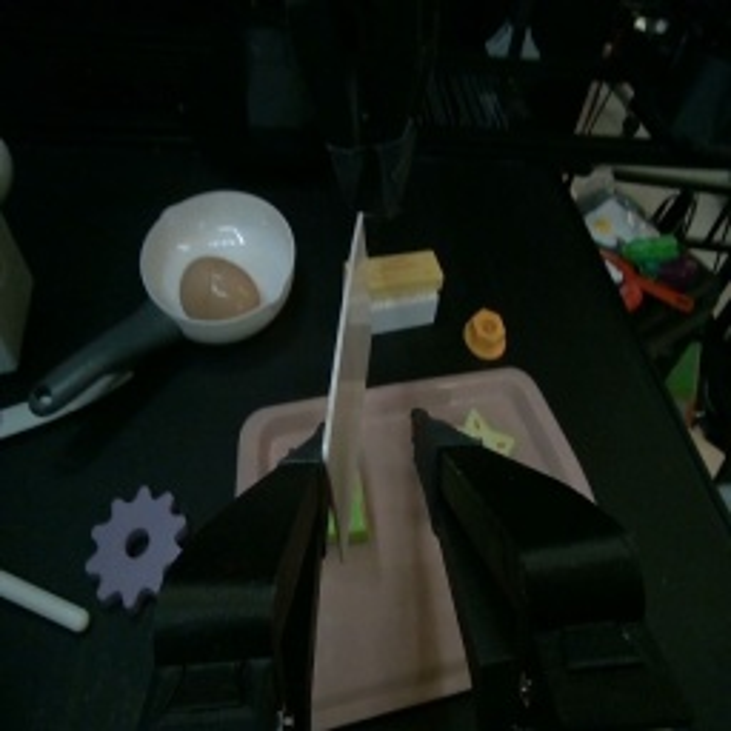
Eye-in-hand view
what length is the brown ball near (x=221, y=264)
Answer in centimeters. 5.6
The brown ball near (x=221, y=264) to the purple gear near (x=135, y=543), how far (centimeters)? 15.8
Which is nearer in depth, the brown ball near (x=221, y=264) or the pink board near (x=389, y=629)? pink board
